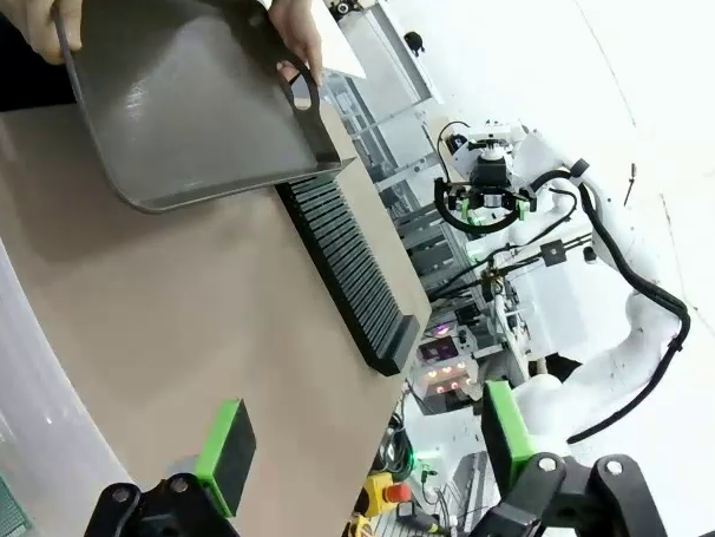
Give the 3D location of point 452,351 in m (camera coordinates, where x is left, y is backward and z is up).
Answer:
(-0.665, -2.904, -0.575)

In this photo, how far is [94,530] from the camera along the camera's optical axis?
7.5 cm

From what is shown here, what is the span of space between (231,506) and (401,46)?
3683mm

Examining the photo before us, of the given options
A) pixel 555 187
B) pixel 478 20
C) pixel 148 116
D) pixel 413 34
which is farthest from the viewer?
pixel 478 20

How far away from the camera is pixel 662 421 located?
193.7 cm

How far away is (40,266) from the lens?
0.921 feet

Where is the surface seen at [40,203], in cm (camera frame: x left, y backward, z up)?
(27.2, -29.5, 5.8)

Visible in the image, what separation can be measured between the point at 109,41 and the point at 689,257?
16.086ft

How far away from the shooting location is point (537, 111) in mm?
3571

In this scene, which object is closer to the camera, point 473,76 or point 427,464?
point 427,464

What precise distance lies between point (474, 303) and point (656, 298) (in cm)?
207.1

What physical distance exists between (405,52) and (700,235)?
136.16 inches

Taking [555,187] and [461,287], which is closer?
[555,187]

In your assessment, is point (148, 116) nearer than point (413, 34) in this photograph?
Yes

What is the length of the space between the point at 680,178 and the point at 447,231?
2.81 meters

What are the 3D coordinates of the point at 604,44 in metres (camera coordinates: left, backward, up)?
(-2.309, -3.147, 2.111)

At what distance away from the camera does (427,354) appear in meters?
2.98

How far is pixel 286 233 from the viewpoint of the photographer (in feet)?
2.07

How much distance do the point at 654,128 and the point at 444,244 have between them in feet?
8.73

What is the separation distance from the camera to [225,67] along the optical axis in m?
0.45

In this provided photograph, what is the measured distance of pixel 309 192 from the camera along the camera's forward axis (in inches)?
27.43

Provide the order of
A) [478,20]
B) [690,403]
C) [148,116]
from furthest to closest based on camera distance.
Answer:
1. [478,20]
2. [690,403]
3. [148,116]

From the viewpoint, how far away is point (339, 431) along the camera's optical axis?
56.2 cm
